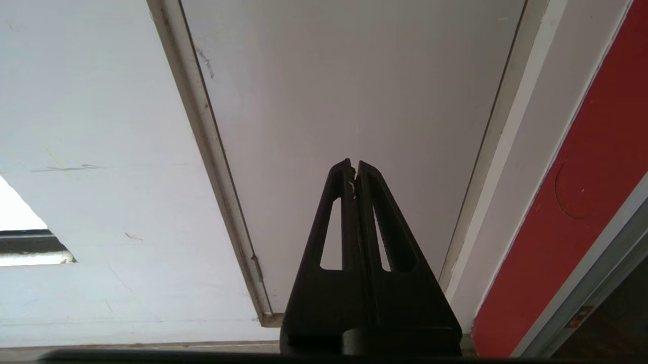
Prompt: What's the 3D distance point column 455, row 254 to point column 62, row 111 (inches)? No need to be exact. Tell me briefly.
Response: ~33 inches

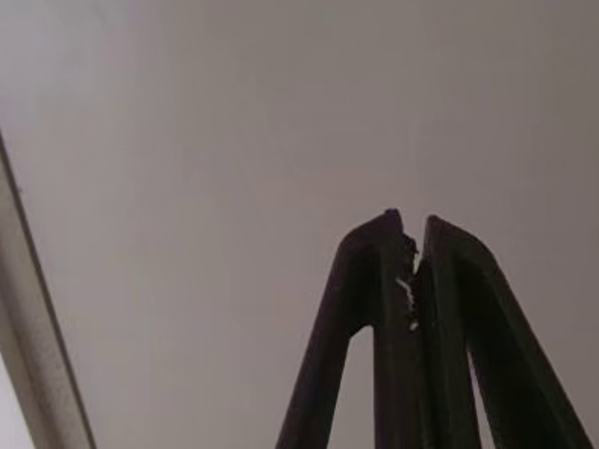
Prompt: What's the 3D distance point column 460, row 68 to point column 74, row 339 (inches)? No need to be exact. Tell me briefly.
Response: ~14 inches

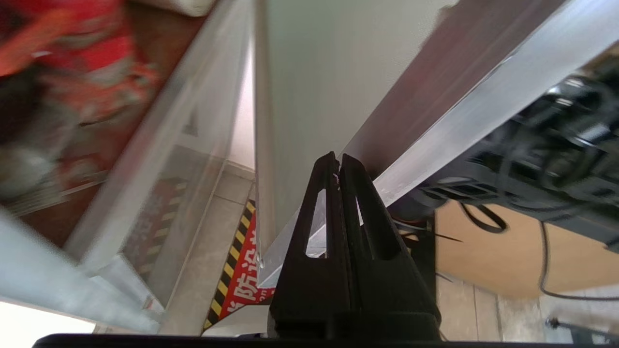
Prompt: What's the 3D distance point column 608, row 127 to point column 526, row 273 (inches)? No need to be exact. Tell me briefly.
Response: ~62 inches

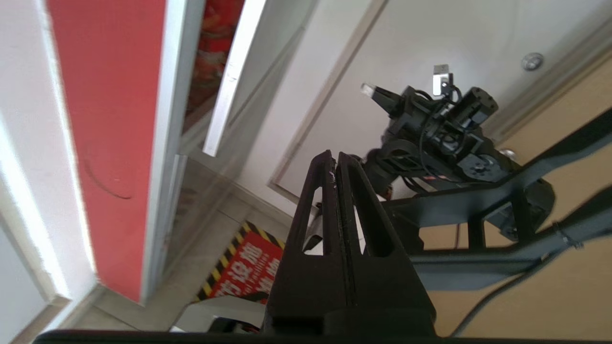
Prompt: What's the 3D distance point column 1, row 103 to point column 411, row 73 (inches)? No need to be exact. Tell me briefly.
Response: ~37 inches

